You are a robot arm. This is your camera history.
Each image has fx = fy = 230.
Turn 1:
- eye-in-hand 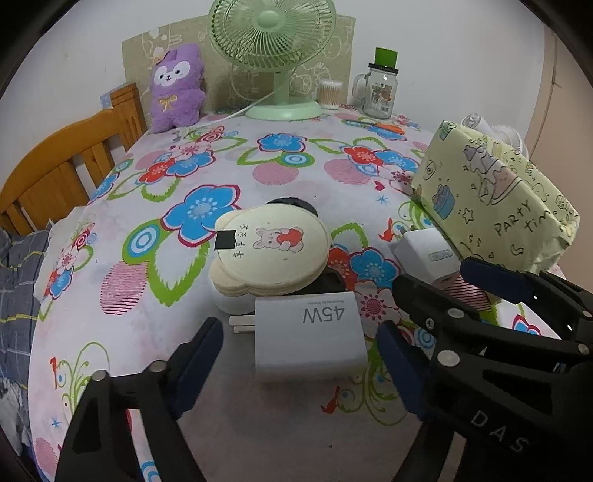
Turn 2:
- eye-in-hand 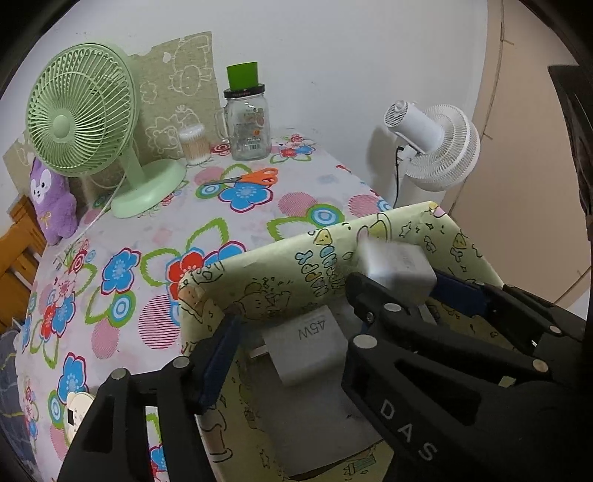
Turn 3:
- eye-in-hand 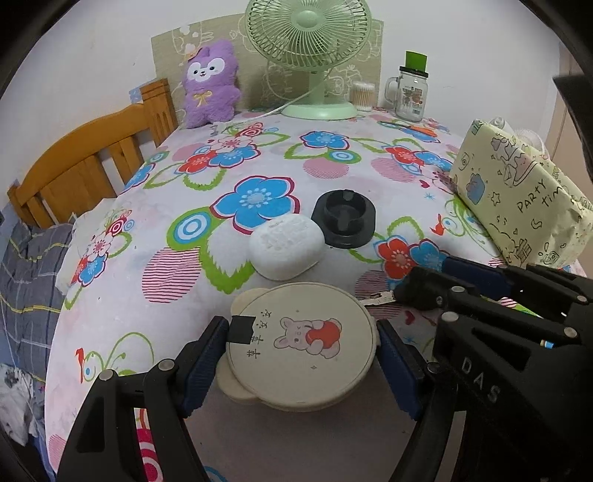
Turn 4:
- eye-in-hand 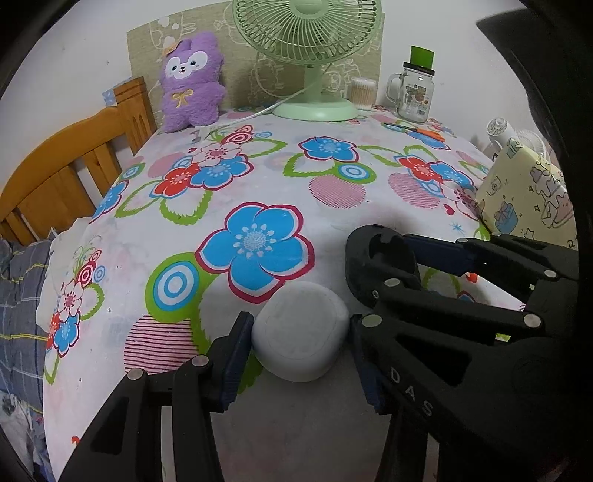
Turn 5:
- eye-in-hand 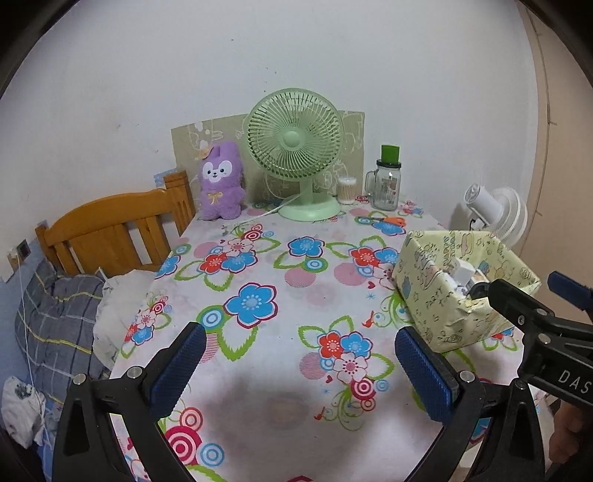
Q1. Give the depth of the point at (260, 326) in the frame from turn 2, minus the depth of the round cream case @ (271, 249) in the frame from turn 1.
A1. 40 millimetres

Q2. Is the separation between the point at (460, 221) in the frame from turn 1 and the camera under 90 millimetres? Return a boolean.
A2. False

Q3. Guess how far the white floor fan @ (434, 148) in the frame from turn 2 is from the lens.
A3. Approx. 488 millimetres

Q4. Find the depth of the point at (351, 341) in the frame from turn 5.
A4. Approx. 277 millimetres

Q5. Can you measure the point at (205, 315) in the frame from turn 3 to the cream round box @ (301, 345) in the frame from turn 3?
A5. Approx. 71 millimetres

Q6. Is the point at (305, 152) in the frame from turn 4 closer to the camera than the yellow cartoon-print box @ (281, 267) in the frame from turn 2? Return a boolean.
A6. False

